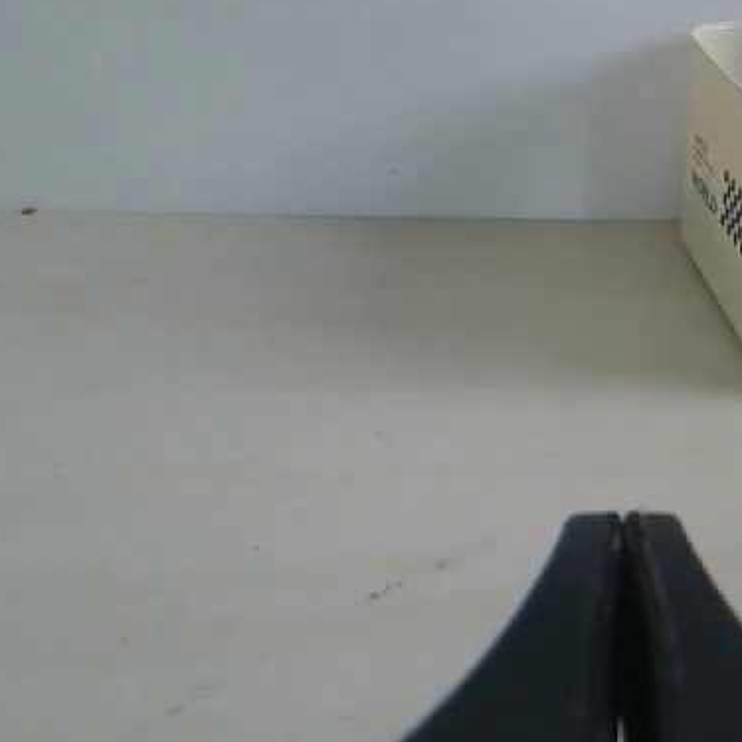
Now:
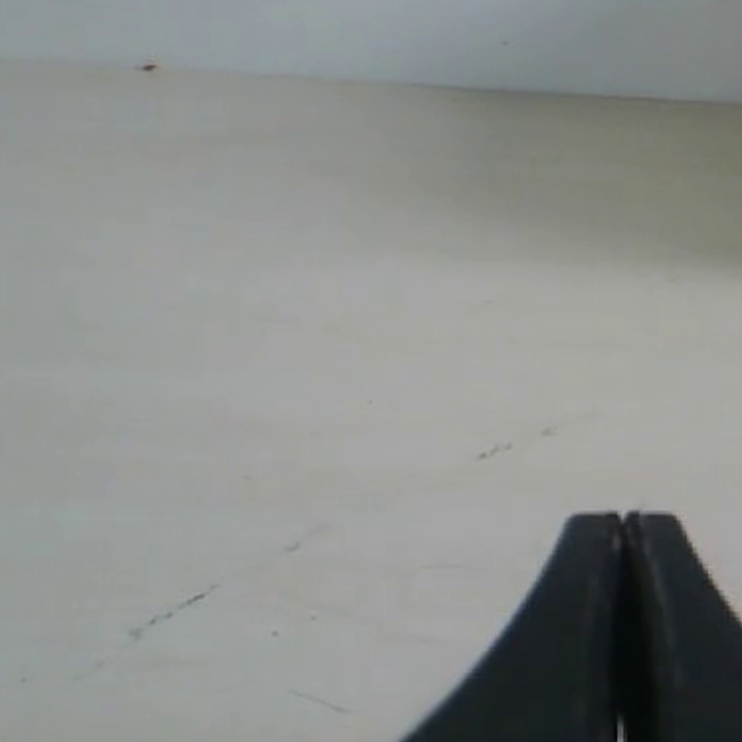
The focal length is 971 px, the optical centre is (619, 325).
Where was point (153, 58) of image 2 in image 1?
[33, 202]
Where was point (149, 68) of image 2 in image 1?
[28, 212]
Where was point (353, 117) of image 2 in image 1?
[241, 252]
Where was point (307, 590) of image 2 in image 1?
out of view
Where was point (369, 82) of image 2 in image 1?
[257, 215]
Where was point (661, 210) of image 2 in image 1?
[553, 329]
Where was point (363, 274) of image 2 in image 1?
[250, 413]
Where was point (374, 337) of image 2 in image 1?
[262, 478]
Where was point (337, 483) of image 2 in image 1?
[221, 638]
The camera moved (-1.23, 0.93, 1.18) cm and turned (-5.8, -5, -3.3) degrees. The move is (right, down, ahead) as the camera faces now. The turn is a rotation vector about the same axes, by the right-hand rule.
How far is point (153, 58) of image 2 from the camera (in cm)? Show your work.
Same point in image 1: (33, 202)
Lens distortion: too large to triangulate
Estimated depth ~ 64.1 cm
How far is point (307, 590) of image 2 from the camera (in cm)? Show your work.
Same point in image 1: out of view, so can't triangulate
Estimated depth ~ 31.8 cm
